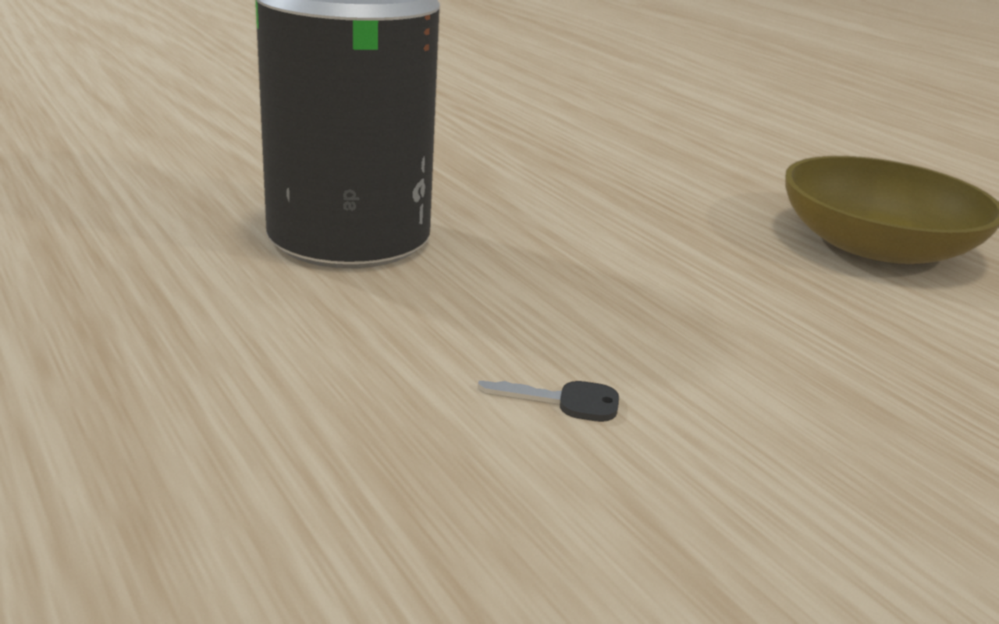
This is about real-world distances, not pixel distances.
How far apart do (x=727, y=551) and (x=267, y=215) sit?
9.70 inches

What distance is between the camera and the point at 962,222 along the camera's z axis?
0.470m

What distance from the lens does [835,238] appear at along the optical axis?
17.37 inches

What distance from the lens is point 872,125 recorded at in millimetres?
666

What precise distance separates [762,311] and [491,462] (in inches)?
6.36

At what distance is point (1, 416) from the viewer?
295mm

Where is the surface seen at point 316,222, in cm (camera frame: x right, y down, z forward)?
(-7.6, -3.7, 39.1)

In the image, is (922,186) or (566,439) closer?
(566,439)

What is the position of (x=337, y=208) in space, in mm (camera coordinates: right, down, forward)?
(-67, -42, 387)

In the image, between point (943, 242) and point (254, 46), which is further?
point (254, 46)

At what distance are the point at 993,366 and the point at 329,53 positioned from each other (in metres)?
0.285

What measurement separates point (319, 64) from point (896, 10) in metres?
0.970

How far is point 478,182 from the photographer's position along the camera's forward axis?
0.509 m

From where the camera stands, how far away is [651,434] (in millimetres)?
312

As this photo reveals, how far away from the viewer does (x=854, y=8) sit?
1114mm

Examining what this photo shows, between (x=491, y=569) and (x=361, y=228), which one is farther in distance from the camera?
(x=361, y=228)

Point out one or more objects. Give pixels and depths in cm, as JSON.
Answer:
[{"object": "key", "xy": [569, 398], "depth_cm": 32.2}]

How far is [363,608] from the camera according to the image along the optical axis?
0.236m
